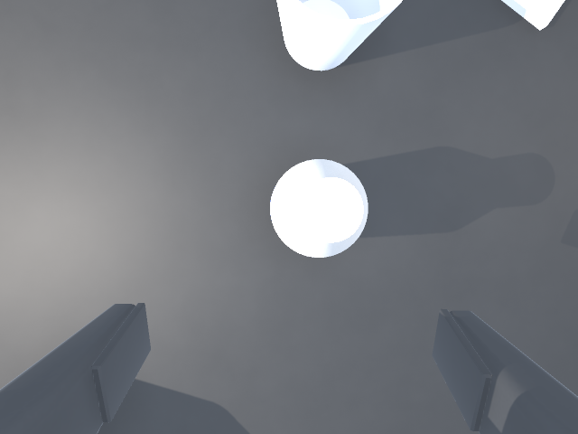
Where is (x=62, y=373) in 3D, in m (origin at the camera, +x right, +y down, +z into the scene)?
(-0.045, 0.031, 0.073)

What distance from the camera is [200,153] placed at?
29.6 cm

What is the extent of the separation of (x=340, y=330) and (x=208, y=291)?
11.4cm

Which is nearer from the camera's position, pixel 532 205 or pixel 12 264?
pixel 12 264

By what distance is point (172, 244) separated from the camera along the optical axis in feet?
0.976

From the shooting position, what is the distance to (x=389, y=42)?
0.985ft

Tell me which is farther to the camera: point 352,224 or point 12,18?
point 12,18

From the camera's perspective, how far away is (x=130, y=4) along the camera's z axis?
28.9 cm

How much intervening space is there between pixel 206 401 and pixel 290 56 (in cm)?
28.8

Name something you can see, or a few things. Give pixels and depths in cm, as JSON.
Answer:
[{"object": "bottle", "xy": [319, 208], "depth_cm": 17.0}]

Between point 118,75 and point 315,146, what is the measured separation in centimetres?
16.4

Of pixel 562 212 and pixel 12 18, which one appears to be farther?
pixel 562 212

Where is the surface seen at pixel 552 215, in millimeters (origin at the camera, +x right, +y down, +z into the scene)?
(222, -1, 313)

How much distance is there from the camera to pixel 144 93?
292 mm

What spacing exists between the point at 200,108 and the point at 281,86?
0.067 m

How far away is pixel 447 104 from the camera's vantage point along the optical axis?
1.000 ft

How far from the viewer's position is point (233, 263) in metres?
0.301

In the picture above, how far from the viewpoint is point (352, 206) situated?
17.1cm
